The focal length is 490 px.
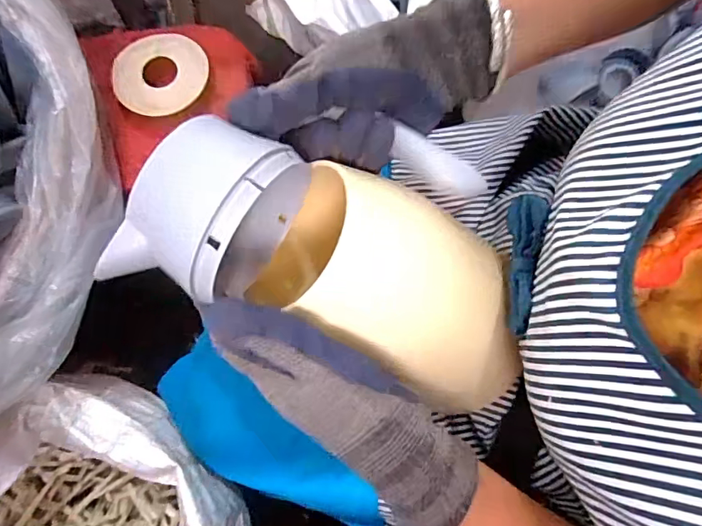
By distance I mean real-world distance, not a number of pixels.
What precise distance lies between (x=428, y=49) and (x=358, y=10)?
321 millimetres

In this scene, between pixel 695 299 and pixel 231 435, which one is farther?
pixel 231 435

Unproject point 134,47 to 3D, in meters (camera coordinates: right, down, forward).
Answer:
(-0.230, -0.228, 0.515)

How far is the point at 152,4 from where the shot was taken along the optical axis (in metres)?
1.04

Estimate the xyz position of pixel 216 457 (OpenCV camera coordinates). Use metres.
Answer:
(-0.110, 0.159, 0.395)

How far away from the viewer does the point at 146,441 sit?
15.24 inches

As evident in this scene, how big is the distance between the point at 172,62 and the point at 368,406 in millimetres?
439

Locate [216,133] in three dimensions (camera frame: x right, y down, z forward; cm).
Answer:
(-7.0, -6.7, 25.3)

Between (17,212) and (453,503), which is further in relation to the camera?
(17,212)

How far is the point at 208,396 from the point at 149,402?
152mm

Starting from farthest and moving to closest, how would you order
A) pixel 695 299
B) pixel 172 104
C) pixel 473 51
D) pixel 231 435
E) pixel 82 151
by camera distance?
pixel 172 104, pixel 82 151, pixel 231 435, pixel 473 51, pixel 695 299

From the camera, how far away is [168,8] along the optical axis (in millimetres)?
1044

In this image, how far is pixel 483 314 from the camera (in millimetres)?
323

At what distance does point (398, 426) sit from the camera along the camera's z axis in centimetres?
24.0

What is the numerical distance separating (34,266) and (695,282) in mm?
464

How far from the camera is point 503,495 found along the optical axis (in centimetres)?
26.7

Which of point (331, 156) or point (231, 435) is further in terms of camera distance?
point (231, 435)

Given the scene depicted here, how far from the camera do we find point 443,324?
0.983 feet

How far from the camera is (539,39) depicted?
0.989 feet

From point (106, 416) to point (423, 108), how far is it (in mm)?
346

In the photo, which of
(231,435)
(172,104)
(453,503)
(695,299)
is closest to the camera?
(695,299)

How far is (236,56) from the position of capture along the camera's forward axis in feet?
1.91

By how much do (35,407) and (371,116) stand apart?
1.144 feet
